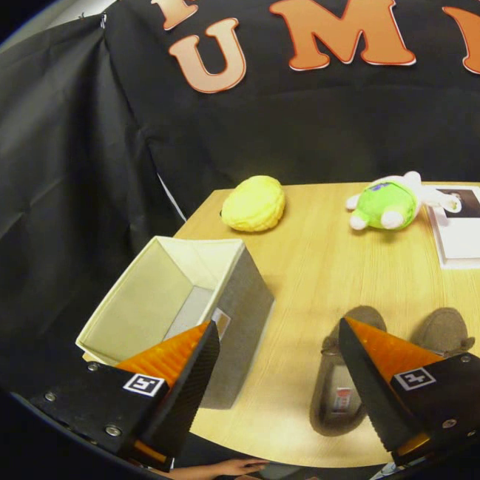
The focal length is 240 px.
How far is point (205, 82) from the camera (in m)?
0.696
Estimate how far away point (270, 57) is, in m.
0.566
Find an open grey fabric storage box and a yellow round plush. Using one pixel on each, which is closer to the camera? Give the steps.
Open grey fabric storage box: at (181, 302), depth ≈ 45.1 cm
Yellow round plush: at (254, 203), depth ≈ 54.9 cm
Compare the depths: 45.1 < 54.9
Closer to the camera: open grey fabric storage box
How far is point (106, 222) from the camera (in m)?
0.834
